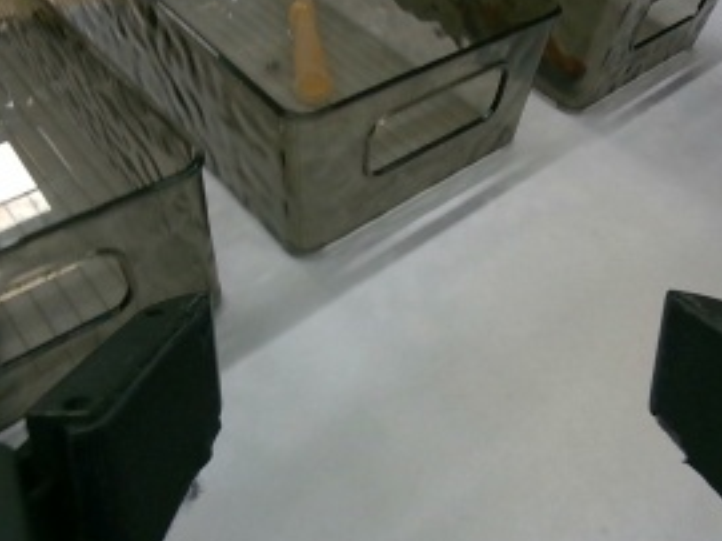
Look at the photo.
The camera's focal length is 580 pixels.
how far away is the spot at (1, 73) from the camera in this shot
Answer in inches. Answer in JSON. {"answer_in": 12.7}
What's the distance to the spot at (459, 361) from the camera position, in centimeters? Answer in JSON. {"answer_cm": 22.8}
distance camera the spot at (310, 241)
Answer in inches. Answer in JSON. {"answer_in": 9.9}
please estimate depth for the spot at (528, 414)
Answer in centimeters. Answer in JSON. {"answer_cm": 21.5}
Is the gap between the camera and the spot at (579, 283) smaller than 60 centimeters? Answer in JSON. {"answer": true}
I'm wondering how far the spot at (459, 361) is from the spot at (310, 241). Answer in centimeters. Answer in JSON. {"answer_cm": 8.1}
